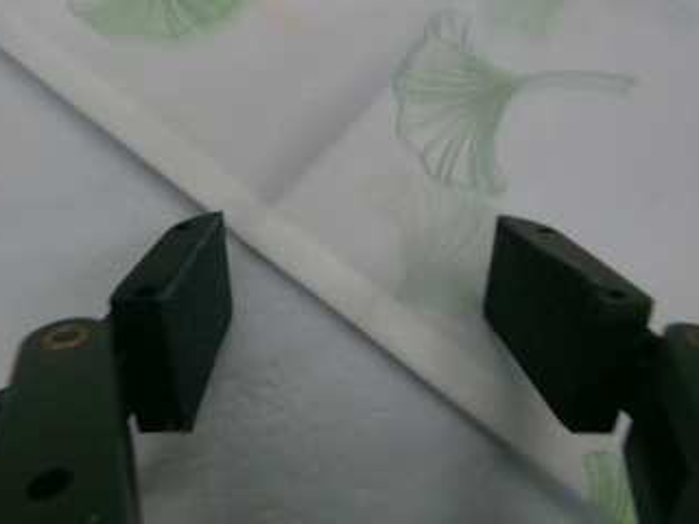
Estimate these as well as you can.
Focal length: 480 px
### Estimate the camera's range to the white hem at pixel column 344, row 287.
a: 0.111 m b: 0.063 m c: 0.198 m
a: 0.111 m

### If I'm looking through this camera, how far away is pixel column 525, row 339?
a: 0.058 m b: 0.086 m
b: 0.086 m

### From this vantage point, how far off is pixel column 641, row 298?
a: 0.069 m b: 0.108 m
a: 0.069 m

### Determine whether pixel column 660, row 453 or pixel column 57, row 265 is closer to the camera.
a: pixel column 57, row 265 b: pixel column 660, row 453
b: pixel column 660, row 453

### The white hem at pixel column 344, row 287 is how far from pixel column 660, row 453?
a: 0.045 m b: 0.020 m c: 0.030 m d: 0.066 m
d: 0.066 m

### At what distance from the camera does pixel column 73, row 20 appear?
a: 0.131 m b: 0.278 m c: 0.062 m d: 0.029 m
a: 0.131 m

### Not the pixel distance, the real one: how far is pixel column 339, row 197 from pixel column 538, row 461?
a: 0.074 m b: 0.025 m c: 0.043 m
a: 0.074 m

